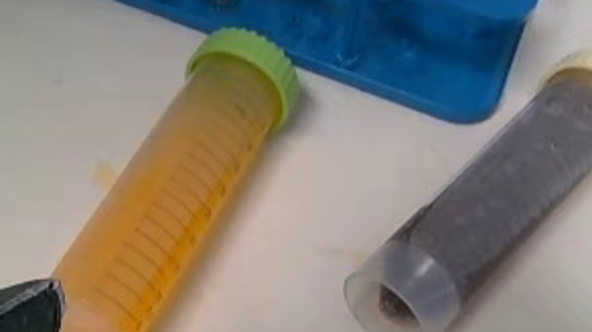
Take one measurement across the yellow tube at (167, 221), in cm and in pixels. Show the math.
Actual size ≈ 2.9 cm
Edges: (114, 188), (203, 244)
Apparent size = sqrt((203 - 114)^2 + (244 - 188)^2) = 105 px
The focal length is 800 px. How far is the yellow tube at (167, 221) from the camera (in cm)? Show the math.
Depth = focal length * actual size / apparent size = 800 * 2.9 / 105 = 22.1 cm
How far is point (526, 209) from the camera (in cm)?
22.6
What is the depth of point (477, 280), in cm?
21.6
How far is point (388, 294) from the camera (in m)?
0.23
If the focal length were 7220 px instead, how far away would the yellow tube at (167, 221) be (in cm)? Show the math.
Depth = focal length * actual size / apparent size = 7220 * 2.9 / 105 = 199.4 cm
